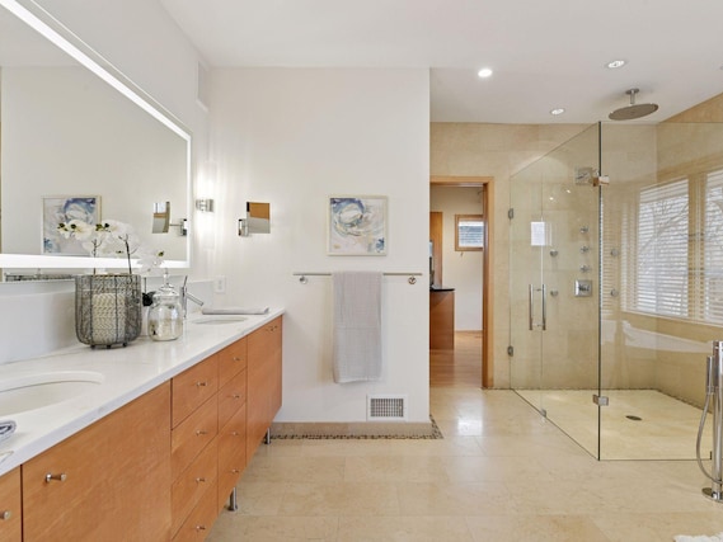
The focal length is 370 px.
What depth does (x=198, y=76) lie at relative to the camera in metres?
2.53

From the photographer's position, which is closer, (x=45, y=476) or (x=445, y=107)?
(x=45, y=476)

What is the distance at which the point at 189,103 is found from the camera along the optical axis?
7.76 feet

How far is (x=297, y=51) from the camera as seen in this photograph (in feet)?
7.96

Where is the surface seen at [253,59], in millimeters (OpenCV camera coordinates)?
(-723, -1423, 2521)

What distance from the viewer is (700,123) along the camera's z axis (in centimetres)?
287

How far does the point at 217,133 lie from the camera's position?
2.62 meters

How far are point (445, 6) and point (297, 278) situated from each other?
5.98 ft

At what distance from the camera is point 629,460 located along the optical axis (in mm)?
2252

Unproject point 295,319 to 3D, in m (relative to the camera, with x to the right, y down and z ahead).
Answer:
(-0.46, 0.34, 2.61)

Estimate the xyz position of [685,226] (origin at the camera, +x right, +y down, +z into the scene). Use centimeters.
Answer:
(246, -34, 281)

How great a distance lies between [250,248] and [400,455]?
1671 mm

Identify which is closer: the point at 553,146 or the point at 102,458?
the point at 102,458

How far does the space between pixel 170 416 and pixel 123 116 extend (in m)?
1.40

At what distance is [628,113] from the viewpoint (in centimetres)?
316

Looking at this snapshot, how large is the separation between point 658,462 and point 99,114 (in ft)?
11.3

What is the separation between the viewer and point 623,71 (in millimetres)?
2644

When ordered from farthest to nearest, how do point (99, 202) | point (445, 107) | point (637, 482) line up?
point (445, 107) > point (637, 482) > point (99, 202)

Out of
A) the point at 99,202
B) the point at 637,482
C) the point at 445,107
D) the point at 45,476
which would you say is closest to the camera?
the point at 45,476

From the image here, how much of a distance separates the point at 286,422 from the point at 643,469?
7.22 ft

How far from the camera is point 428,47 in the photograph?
7.77ft

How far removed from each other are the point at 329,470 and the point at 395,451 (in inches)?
18.0

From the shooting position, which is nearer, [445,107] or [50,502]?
[50,502]
